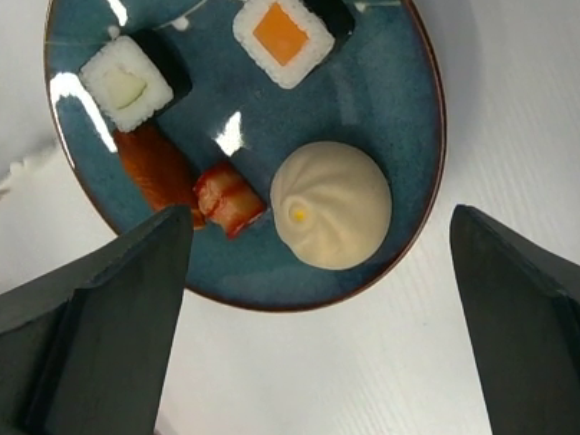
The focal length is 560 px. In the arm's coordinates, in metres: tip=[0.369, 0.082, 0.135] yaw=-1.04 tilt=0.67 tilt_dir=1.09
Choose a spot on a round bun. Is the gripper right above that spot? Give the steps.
Round bun: pixel (330, 204)
Where the gripper would land: (413, 120)
Offset right in the picture ≈ -0.029 m
Offset up in the picture ≈ -0.034 m
Picture right, in the arm's axes = (cos(yaw), sin(yaw)) = (cos(-1.04), sin(-1.04)) = (0.506, -0.862)
Picture up, in the arm's axes = (-sin(yaw), cos(yaw)) = (0.862, 0.506)
Move = offset right × picture right + offset up × picture up = -0.029 × (0.506, -0.862) + (-0.034) × (0.862, 0.506) = (-0.044, 0.008) m
Target = tip + move = (0.369, 0.082) + (-0.044, 0.008) = (0.325, 0.090) m
Distance to move = √((-0.044)² + 0.008²) = 0.045 m
Lined up (within 0.02 m)? 0.045 ≥ 0.02, so no
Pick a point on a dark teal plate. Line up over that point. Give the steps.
Dark teal plate: pixel (378, 124)
Where the gripper would land: (413, 120)
Offset right in the picture ≈ -0.018 m
Offset up in the picture ≈ -0.005 m
Picture right, in the arm's axes = (cos(yaw), sin(yaw)) = (cos(-1.04), sin(-1.04)) = (0.506, -0.862)
Picture up, in the arm's axes = (-sin(yaw), cos(yaw)) = (0.862, 0.506)
Move = offset right × picture right + offset up × picture up = -0.018 × (0.506, -0.862) + (-0.005) × (0.862, 0.506) = (-0.013, 0.013) m
Target = tip + move = (0.369, 0.082) + (-0.013, 0.013) = (0.356, 0.095) m
Distance to move = √((-0.013)² + 0.013²) = 0.018 m
Lined up before moving (within 0.02 m)? 0.018 < 0.02, so yes
